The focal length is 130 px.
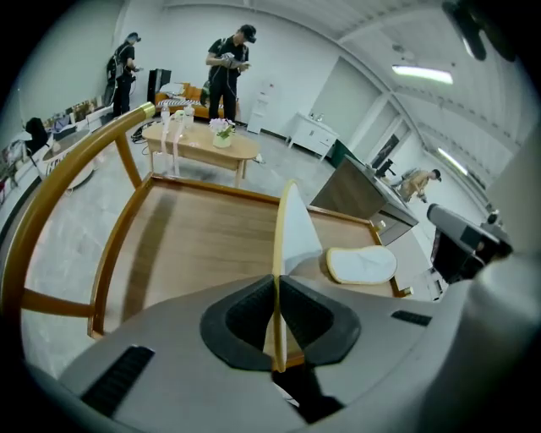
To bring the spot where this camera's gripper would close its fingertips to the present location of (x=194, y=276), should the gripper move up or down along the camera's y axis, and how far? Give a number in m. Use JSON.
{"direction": "down", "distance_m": 0.032}

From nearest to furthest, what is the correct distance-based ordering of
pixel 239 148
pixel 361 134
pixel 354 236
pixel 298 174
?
pixel 354 236, pixel 239 148, pixel 298 174, pixel 361 134

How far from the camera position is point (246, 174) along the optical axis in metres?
1.45

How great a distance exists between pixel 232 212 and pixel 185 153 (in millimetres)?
843

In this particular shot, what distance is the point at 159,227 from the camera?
162mm

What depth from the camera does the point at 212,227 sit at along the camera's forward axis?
20.0cm

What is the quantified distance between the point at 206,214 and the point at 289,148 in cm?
292.0

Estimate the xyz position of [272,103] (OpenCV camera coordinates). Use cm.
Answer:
(-4.3, -244.6, 229.2)

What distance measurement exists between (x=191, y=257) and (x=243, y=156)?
2.628ft

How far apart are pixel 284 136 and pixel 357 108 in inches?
83.61

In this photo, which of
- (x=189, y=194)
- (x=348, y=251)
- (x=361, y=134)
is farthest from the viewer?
(x=361, y=134)

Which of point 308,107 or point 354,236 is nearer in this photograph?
point 354,236

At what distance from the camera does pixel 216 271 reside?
6.48 inches

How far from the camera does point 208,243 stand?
7.17 inches

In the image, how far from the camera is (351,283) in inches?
8.98

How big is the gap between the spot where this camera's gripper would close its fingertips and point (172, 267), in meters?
0.15

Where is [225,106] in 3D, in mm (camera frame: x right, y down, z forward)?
(-632, -1385, 1294)

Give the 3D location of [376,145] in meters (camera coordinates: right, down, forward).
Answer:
(3.241, -2.219, 3.127)

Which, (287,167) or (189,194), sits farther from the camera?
(287,167)

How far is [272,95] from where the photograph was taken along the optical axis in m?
2.16

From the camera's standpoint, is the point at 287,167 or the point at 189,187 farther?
the point at 287,167

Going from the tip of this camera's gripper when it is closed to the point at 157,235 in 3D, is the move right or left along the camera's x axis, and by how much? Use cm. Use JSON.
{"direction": "left", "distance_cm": 18.7}

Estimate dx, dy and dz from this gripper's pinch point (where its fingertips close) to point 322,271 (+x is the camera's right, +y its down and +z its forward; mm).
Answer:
(86, 58, 121)

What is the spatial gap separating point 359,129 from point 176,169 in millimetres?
4155

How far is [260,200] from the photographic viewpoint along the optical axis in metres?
0.26

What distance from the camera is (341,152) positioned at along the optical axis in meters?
2.77
